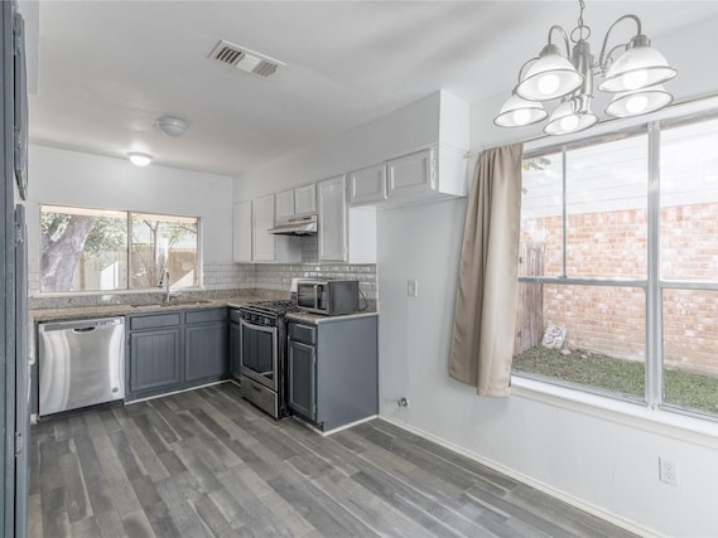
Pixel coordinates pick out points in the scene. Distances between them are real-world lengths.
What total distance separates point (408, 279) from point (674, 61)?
6.82ft

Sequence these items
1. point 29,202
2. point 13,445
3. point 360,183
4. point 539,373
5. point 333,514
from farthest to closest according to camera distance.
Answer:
point 29,202 → point 360,183 → point 539,373 → point 333,514 → point 13,445

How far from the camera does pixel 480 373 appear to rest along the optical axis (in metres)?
2.48

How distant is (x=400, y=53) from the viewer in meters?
2.15

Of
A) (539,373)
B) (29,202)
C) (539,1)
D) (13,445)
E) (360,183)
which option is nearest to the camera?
(13,445)

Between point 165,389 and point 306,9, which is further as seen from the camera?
point 165,389

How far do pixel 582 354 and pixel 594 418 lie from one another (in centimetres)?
38

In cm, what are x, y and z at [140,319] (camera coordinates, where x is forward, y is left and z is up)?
(388, 215, -50)

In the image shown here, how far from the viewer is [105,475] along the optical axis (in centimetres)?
255

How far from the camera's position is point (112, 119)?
315 cm

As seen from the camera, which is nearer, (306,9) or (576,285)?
(306,9)

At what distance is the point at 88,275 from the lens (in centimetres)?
421

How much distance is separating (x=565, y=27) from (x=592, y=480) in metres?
2.41

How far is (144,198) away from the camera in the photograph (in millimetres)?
4516

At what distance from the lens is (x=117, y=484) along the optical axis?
245 cm

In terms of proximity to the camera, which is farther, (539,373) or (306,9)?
(539,373)

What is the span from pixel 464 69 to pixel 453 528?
259cm

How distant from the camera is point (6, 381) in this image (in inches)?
29.9

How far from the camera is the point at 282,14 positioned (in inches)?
72.1

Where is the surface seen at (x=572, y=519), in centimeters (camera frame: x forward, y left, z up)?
(203, -115, -135)

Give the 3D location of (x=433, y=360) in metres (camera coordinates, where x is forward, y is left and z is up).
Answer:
(2.98, -0.58, -0.72)

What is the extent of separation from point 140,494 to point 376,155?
2.79 metres

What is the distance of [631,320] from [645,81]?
1.39 m
